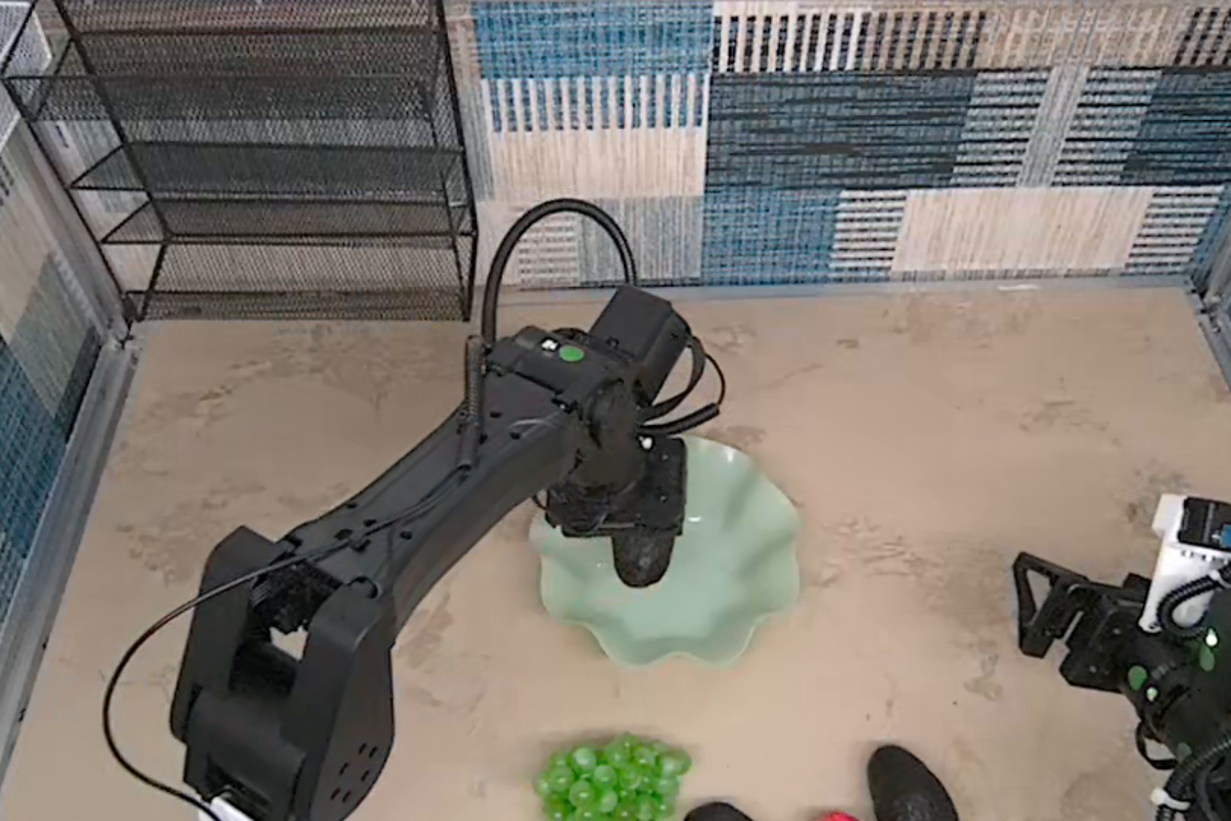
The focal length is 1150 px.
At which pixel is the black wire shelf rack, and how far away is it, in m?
(290, 146), 1.123 m
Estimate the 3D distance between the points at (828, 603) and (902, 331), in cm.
34.6
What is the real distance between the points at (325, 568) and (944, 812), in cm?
52.4
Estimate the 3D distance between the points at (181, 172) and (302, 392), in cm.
24.6
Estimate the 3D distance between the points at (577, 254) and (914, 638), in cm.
52.7
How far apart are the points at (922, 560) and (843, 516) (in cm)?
7.9
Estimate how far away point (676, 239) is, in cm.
122.6
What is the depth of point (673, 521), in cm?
81.5
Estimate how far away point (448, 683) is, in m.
0.95
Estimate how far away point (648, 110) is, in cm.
110.6
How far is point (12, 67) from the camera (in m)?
0.88
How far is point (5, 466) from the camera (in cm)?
105.9
